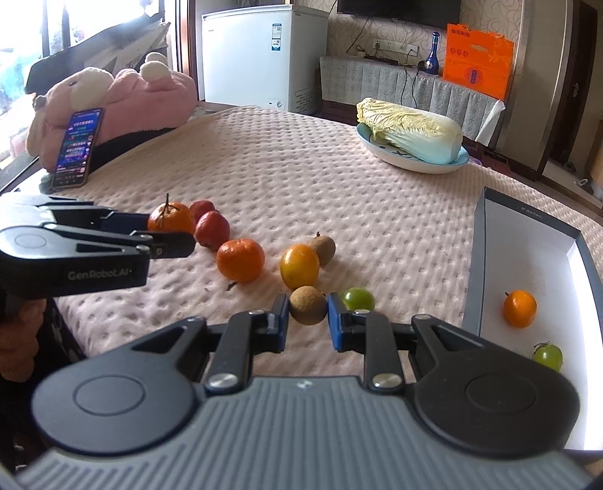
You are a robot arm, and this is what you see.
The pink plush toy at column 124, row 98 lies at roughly 16.0 inches from the camera.
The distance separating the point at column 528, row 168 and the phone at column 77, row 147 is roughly 96.4 inches.
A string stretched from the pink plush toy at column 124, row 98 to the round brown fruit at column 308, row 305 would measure 20.9 inches.
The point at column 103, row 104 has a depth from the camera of 15.6 inches.
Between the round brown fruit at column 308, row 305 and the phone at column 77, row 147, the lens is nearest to the round brown fruit.
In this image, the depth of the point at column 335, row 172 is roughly 15.4 inches.
